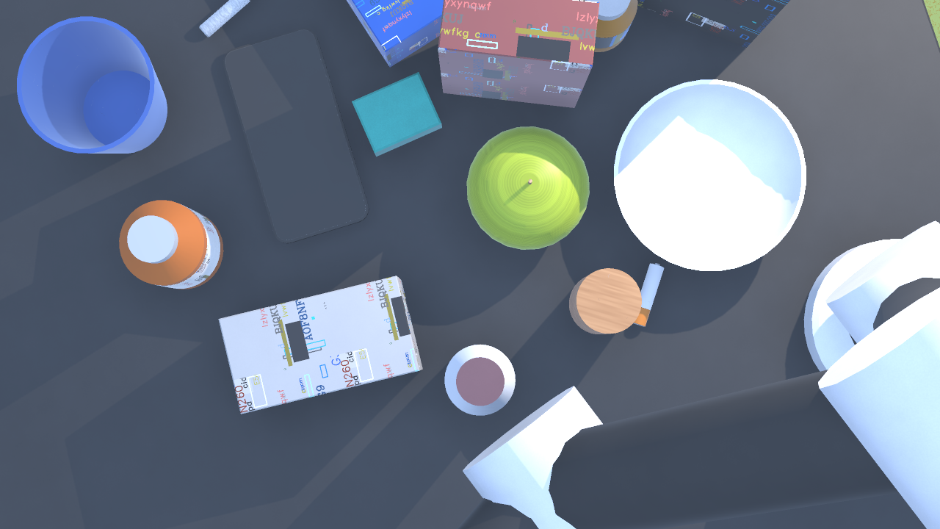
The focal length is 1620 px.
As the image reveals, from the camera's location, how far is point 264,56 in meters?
1.148

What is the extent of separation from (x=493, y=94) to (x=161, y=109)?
0.229 m

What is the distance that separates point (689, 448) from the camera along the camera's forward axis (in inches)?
34.53

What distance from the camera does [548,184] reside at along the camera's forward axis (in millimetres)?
1075

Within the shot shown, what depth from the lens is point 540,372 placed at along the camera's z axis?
1145 millimetres

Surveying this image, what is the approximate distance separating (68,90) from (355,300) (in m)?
0.251

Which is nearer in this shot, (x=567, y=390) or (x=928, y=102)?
(x=567, y=390)

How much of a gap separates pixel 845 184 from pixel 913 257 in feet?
0.527

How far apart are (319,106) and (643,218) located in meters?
0.241

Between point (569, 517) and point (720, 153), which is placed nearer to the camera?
point (569, 517)

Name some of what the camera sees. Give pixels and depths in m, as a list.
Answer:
- cup [91, 88]: 1.151 m
- box [518, 49]: 0.980 m

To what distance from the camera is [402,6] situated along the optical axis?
109.5 cm

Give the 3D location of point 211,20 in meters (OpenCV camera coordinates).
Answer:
(-0.183, -0.172, 1.147)

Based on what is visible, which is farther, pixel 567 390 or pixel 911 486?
pixel 567 390

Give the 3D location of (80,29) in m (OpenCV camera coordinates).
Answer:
(-0.254, -0.153, 1.057)

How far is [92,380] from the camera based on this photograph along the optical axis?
1145mm

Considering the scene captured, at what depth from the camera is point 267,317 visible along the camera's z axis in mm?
1073

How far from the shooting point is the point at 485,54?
98.1cm
